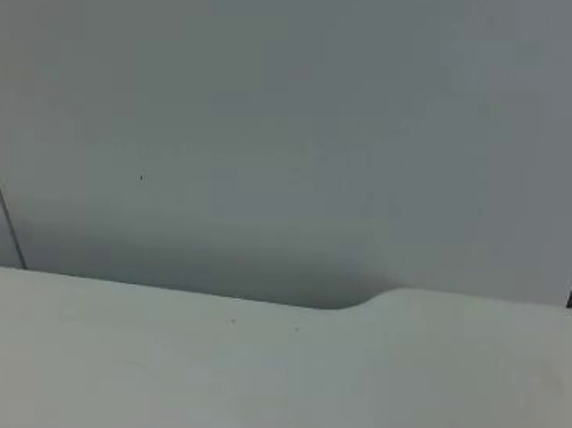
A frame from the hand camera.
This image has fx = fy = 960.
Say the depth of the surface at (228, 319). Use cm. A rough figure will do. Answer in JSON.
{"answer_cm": 66}

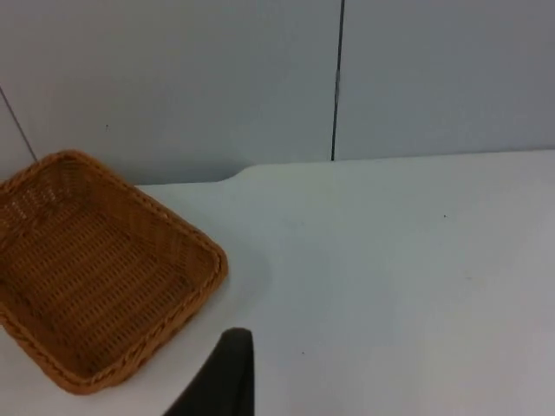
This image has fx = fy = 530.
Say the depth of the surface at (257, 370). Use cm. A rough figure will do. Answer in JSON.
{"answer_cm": 53}

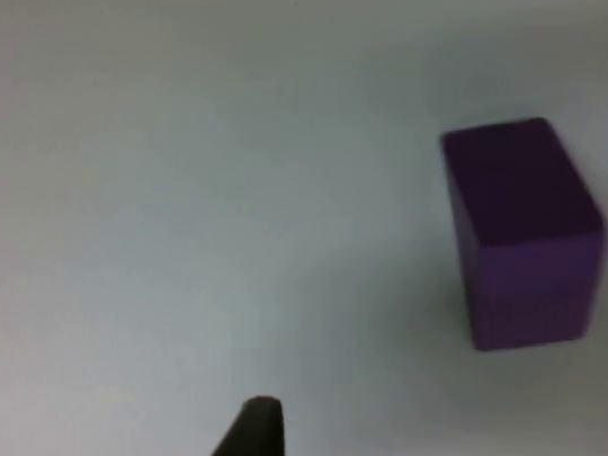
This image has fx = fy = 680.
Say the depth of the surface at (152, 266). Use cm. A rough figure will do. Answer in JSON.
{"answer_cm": 18}

